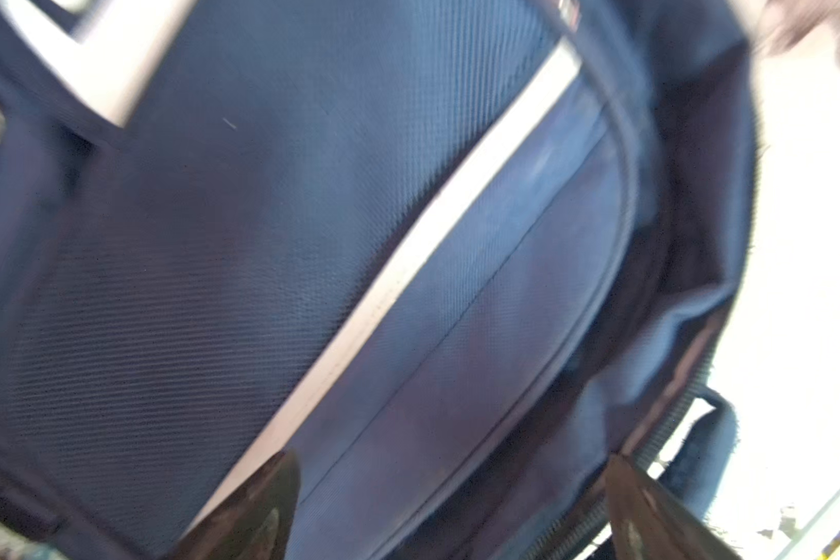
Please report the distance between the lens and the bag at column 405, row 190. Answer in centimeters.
Around 10.3 cm
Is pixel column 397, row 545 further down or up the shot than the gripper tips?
Down
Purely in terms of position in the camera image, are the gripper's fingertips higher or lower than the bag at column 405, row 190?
Lower
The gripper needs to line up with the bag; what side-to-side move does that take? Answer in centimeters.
1.2 cm left
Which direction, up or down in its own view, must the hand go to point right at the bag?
Up
